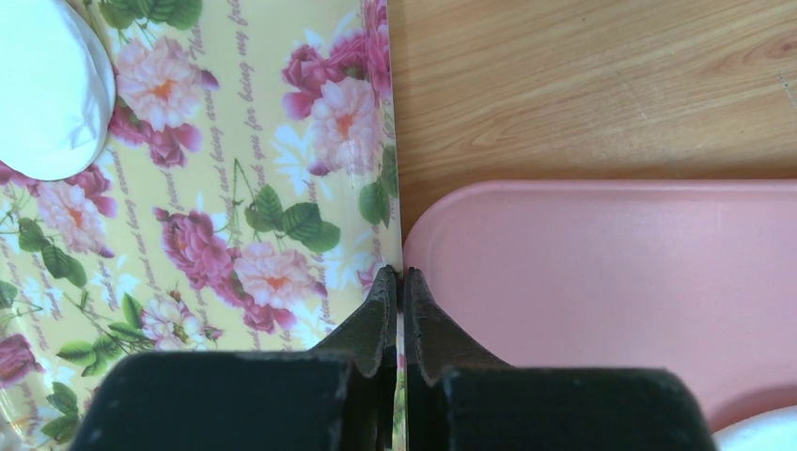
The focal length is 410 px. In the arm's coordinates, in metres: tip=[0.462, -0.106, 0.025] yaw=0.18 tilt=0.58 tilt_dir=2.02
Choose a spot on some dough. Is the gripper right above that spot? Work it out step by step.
Dough: pixel (56, 70)
Where the gripper would land: (406, 267)
Gap right in the picture ≈ -0.121 m
Gap up in the picture ≈ 0.070 m
Picture right, in the arm's axes = (cos(yaw), sin(yaw)) = (cos(0.18), sin(0.18)) = (0.984, 0.179)
Picture up, in the arm's axes = (-sin(yaw), cos(yaw)) = (-0.179, 0.984)
Move = gap right × picture right + gap up × picture up = -0.121 × (0.984, 0.179) + 0.070 × (-0.179, 0.984) = (-0.132, 0.047) m
Goal = tip + move = (0.462, -0.106) + (-0.132, 0.047) = (0.330, -0.059) m
Length of the move = √((-0.132)² + 0.047²) = 0.140 m
Lined up (within 0.02 m)? 0.140 ≥ 0.02, so no
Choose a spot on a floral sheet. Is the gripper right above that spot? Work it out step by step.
Floral sheet: pixel (211, 243)
Where the gripper would land: (406, 267)
Gap right in the picture ≈ -0.080 m
Gap up in the picture ≈ 0.004 m
Picture right, in the arm's axes = (cos(yaw), sin(yaw)) = (cos(0.18), sin(0.18)) = (0.984, 0.179)
Picture up, in the arm's axes = (-sin(yaw), cos(yaw)) = (-0.179, 0.984)
Move = gap right × picture right + gap up × picture up = -0.080 × (0.984, 0.179) + 0.004 × (-0.179, 0.984) = (-0.079, -0.010) m
Goal = tip + move = (0.462, -0.106) + (-0.079, -0.010) = (0.383, -0.116) m
Length of the move = √((-0.079)² + (-0.010)²) = 0.080 m
Lined up (within 0.02 m)? 0.080 ≥ 0.02, so no
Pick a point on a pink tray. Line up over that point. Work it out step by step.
Pink tray: pixel (587, 272)
Where the gripper would land: (406, 267)
Gap right in the picture ≈ 0.068 m
Gap up in the picture ≈ 0.003 m
Picture right, in the arm's axes = (cos(yaw), sin(yaw)) = (cos(0.18), sin(0.18)) = (0.984, 0.179)
Picture up, in the arm's axes = (-sin(yaw), cos(yaw)) = (-0.179, 0.984)
Move = gap right × picture right + gap up × picture up = 0.068 × (0.984, 0.179) + 0.003 × (-0.179, 0.984) = (0.066, 0.015) m
Goal = tip + move = (0.462, -0.106) + (0.066, 0.015) = (0.528, -0.091) m
Length of the move = √(0.066² + 0.015²) = 0.068 m
Lined up to begin with (within 0.02 m)? 0.068 ≥ 0.02, so no
